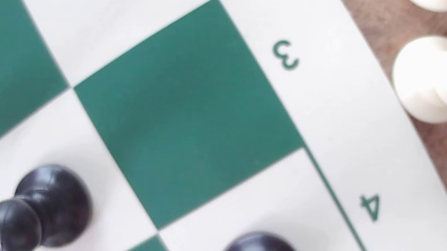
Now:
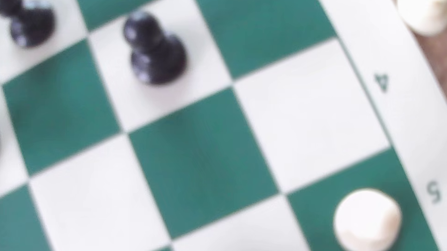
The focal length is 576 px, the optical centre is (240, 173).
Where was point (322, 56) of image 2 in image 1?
[283, 173]
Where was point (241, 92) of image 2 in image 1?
[171, 241]
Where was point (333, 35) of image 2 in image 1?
[299, 145]
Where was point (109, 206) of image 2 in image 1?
out of view
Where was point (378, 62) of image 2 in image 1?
[366, 182]
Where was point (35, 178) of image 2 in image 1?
out of view
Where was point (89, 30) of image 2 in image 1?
out of view
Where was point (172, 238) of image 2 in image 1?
out of view
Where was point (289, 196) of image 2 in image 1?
out of view
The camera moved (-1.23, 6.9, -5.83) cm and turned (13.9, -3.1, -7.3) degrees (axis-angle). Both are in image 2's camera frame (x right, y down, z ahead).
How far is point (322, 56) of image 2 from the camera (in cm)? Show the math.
Match in image 1: (283, 173)
Lens distortion: small
Without the rotation = (283, 173) rotated by (-13.9, 3.1, 7.3) degrees = (307, 323)
Disparity in y = 323 - 56 = 267 px
Pixels from centre = 323 - 173 = 150 px
Depth = (focal length × move down - pixels from centre × move ahead) / disparity = (576 × 6.9 - 150 × (-5.83)) / 267 = (3974.4 - (-874.5)) / 267 = 4848.9 / 267 = 18.2 cm
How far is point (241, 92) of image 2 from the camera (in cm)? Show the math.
Match in image 1: (171, 241)
Lens distortion: small
Without the rotation = (171, 241) rotated by (-13.9, 3.1, 7.3) degrees = (182, 381)
Disparity in y = 381 - 92 = 289 px
Pixels from centre = 381 - 173 = 208 px
Depth = (focal length × move down - pixels from centre × move ahead) / disparity = (576 × 6.9 - 208 × (-5.83)) / 289 = (3974.4 - (-1212.64)) / 289 = 5187.04 / 289 = 17.9 cm
